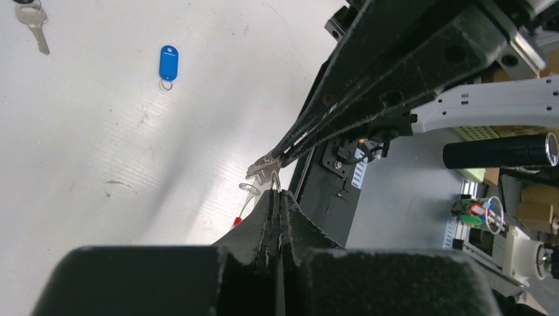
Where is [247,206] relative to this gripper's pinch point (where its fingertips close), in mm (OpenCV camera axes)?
(-51, 50, 280)

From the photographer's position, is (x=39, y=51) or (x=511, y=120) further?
(x=511, y=120)

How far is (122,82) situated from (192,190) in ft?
0.526

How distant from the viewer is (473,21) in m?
0.105

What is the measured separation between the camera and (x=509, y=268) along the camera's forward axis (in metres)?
0.837

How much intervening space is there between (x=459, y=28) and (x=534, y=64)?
0.038 metres

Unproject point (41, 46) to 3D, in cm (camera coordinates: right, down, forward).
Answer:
(-26.3, -12.5, 30.8)

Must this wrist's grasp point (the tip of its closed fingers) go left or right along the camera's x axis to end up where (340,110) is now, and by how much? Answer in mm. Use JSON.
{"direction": "right", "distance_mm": 32}

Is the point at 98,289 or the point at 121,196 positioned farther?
the point at 121,196

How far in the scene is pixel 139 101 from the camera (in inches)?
14.09

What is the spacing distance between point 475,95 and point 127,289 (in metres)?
0.464

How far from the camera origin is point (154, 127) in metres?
0.366

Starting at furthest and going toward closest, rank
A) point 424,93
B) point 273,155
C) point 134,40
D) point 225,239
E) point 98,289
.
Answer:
point 134,40 > point 273,155 > point 424,93 > point 225,239 > point 98,289

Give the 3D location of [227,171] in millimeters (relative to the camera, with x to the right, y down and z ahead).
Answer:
(-80, 16, 416)

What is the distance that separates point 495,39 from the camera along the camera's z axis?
0.105 meters

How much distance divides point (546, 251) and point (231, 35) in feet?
3.451

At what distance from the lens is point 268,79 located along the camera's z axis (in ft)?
1.525

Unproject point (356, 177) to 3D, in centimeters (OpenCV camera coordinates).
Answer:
(14.3, 3.3, 55.8)

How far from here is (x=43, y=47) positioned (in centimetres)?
30.8

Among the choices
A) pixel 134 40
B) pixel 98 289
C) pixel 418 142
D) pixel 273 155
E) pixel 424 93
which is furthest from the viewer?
pixel 418 142

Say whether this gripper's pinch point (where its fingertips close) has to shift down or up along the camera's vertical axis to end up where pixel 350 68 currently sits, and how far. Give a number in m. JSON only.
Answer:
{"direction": "up", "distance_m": 0.064}

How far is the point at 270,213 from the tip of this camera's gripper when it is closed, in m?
0.044

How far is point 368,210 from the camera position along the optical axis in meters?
0.573

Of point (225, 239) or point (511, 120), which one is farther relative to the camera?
point (511, 120)

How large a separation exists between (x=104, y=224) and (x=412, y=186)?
0.607 meters

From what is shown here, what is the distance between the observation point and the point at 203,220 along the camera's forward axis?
1.285 ft

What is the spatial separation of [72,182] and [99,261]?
354 millimetres
